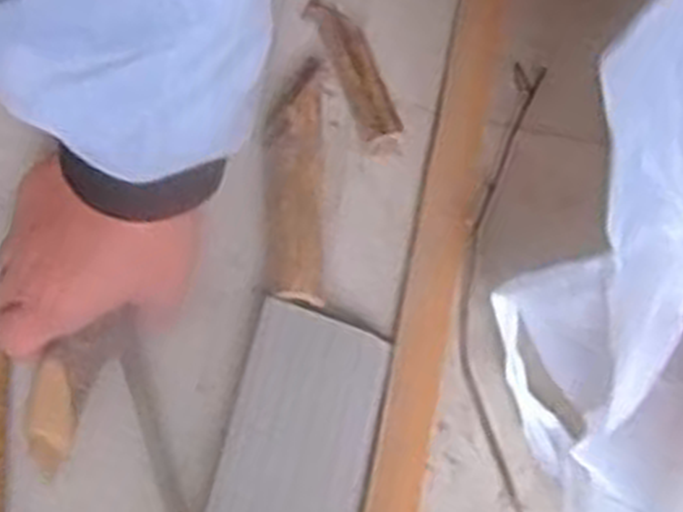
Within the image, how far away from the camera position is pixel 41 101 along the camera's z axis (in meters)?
0.378

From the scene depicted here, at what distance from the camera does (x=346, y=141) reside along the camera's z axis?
61.8 cm

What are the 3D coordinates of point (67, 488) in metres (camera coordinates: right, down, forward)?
(-0.132, 0.113, 0.502)

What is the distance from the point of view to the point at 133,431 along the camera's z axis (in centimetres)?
51.4

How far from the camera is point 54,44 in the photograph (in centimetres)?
36.4

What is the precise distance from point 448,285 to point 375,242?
4.5 centimetres

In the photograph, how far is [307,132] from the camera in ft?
1.932

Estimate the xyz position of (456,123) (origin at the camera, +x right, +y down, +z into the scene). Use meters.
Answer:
(0.063, -0.074, 0.634)

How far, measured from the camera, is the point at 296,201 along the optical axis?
57.1 cm

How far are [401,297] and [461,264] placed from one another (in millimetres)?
40

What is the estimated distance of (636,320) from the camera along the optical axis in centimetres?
45.5

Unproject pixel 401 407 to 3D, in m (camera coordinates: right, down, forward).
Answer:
(0.029, 0.076, 0.550)

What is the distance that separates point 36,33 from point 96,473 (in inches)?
9.21

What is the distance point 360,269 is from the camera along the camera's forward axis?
0.580m

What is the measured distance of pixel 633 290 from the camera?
446 mm
